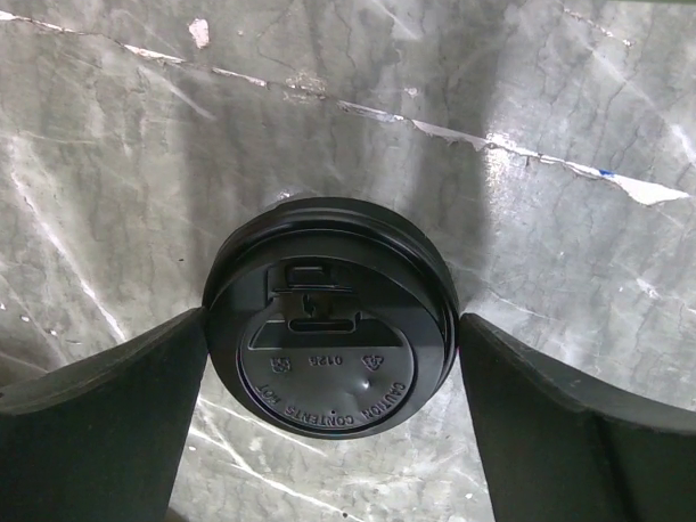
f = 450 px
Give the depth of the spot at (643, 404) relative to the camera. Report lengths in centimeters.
8 centimeters
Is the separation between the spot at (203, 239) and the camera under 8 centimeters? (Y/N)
N
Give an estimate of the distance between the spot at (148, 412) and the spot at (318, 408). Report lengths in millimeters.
63 millimeters
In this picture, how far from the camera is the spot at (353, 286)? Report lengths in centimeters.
13 centimeters
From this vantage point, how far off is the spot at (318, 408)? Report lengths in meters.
0.15 meters
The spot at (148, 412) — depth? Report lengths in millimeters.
104 millimeters
